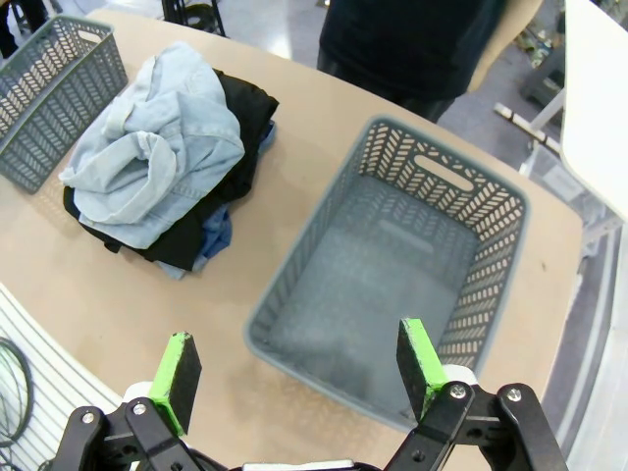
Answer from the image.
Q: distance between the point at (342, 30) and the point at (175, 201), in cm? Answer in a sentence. My estimate is 48.8 cm.
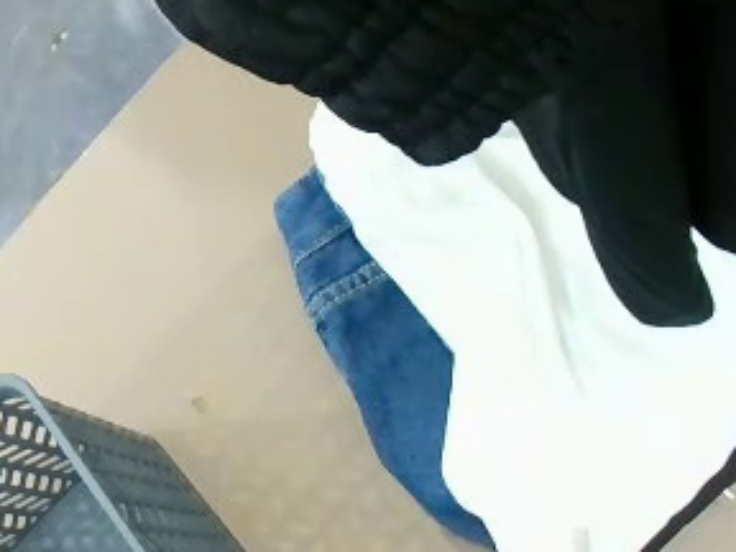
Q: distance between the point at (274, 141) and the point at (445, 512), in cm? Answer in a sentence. My estimate is 24.4 cm.
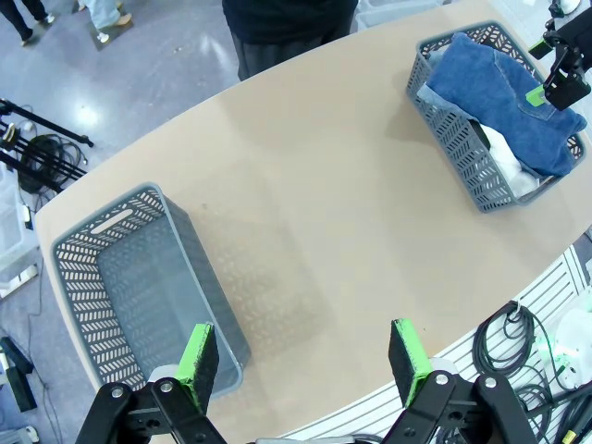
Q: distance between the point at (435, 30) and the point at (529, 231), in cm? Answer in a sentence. My estimate is 46.1 cm.
